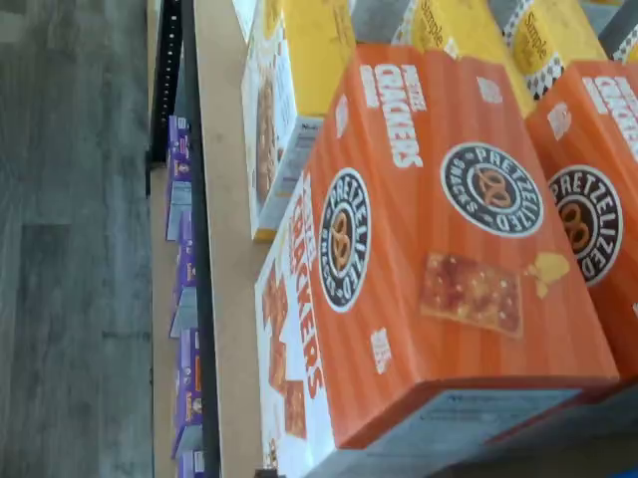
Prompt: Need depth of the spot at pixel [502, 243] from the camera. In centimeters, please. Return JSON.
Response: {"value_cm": 20.2}

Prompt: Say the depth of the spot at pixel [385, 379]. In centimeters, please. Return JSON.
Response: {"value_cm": 19.1}

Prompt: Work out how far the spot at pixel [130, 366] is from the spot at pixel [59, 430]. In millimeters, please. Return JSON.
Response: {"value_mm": 150}

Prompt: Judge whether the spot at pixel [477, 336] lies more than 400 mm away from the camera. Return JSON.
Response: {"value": false}

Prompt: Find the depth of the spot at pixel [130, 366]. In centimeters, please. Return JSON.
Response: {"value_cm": 107.5}

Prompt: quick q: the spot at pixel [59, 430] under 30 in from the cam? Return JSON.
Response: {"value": false}

